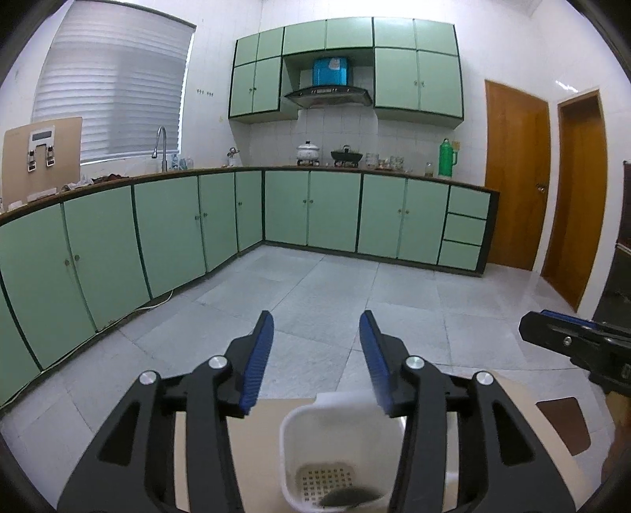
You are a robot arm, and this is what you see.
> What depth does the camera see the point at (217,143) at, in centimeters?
213.2
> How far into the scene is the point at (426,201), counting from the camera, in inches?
68.9
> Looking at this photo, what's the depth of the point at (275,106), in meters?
1.985
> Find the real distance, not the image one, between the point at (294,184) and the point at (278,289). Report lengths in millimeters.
1015
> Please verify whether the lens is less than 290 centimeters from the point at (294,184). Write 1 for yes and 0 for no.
1
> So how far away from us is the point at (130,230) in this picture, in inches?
38.7
